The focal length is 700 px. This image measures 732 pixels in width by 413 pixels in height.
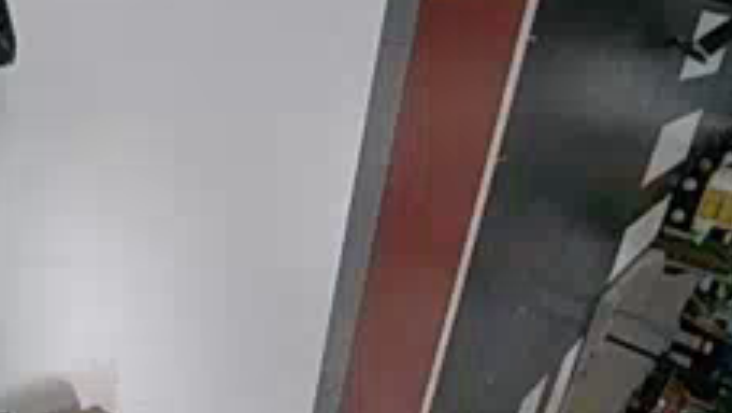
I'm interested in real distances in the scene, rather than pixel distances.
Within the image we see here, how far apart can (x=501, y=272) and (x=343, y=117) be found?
11.013 feet

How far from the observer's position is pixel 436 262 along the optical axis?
295.6cm

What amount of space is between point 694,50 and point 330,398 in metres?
4.947

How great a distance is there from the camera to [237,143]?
372 mm

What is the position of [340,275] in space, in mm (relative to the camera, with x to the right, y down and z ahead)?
(-91, 231, 2315)

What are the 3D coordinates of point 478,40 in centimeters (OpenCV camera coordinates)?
(39.4, -59.1, 258.2)

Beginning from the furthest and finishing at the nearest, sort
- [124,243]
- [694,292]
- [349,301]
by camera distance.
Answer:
[694,292] → [349,301] → [124,243]

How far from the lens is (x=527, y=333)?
15.084 feet

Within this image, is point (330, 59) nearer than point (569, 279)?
Yes

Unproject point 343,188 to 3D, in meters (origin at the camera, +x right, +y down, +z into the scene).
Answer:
(-0.017, -0.012, 0.479)

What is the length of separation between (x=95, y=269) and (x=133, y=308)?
0.126ft

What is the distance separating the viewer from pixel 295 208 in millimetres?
437

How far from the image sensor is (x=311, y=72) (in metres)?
0.407

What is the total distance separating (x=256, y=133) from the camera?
383mm

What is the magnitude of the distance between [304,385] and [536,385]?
5153 millimetres

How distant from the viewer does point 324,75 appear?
41.8 centimetres

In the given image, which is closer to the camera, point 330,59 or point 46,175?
point 46,175

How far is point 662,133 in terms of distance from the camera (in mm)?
6199

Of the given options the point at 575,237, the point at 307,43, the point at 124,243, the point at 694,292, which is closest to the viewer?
the point at 124,243

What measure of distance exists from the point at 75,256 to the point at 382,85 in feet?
6.114

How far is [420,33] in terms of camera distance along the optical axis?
2220 millimetres

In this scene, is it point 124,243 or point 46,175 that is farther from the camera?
point 124,243

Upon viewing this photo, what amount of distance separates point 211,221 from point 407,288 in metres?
2.460
